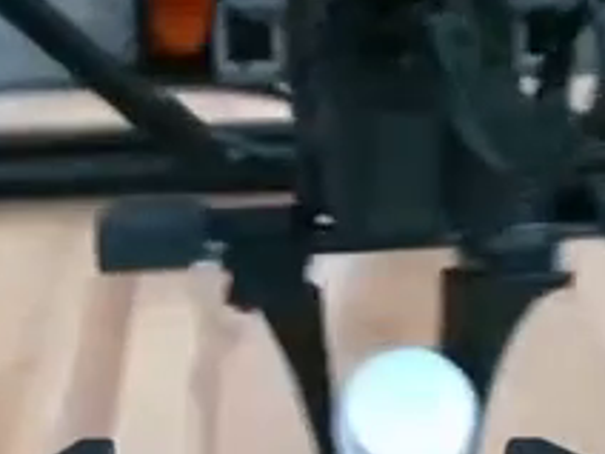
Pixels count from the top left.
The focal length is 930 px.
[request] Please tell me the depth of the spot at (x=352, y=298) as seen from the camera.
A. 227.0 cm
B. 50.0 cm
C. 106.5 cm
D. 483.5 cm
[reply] B
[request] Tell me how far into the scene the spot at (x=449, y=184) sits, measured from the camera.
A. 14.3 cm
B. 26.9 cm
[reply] B
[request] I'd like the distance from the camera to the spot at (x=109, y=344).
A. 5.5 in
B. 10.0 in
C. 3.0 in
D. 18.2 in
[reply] D
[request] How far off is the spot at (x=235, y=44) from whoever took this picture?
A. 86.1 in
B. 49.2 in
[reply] A
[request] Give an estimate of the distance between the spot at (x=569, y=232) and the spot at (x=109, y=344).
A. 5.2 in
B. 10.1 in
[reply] B
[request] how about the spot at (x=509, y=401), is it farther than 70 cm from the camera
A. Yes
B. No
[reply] B
